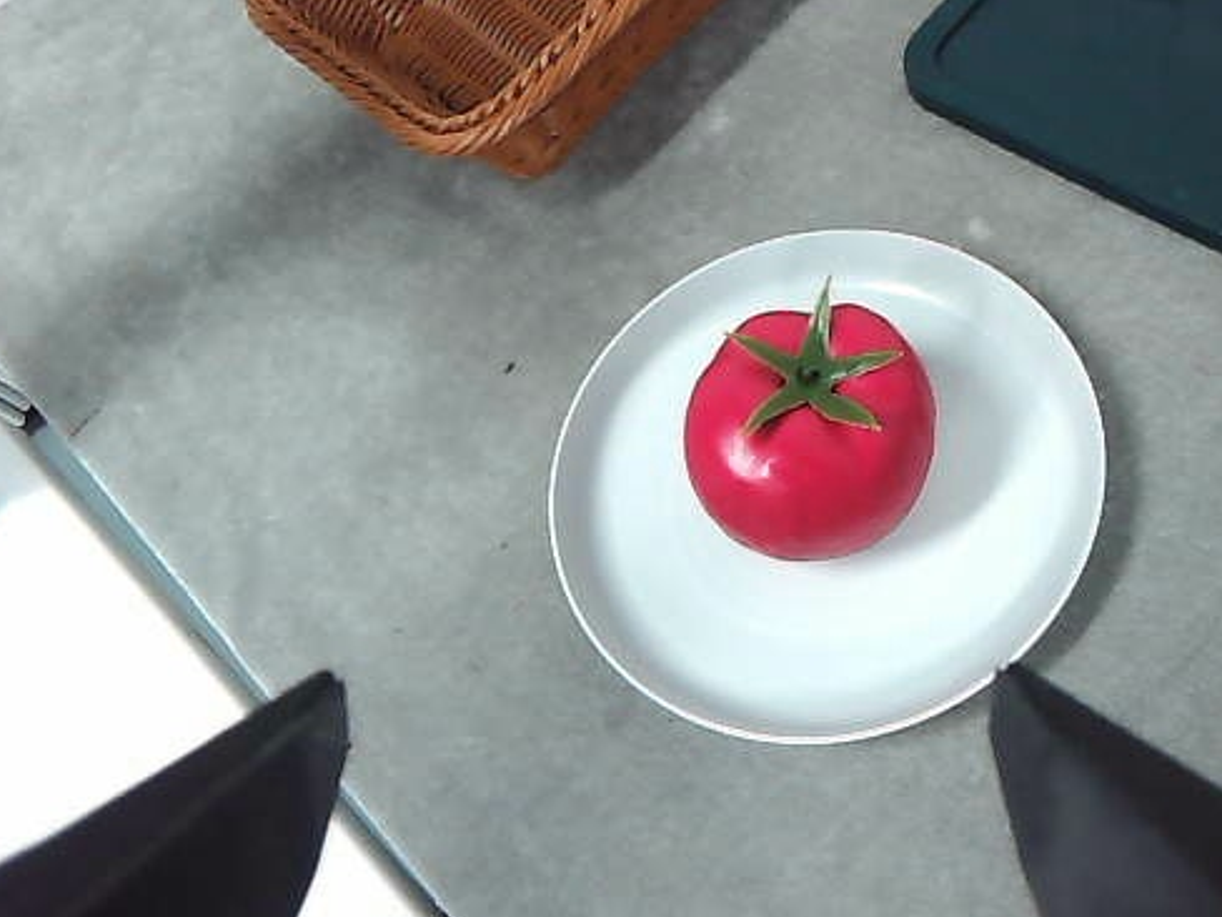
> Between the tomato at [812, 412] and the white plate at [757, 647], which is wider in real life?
the white plate
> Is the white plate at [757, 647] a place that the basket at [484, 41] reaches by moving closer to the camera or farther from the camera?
closer
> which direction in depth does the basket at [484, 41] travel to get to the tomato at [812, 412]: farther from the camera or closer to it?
closer
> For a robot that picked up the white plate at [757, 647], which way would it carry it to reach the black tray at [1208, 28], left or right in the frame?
right
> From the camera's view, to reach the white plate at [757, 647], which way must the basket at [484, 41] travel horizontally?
right
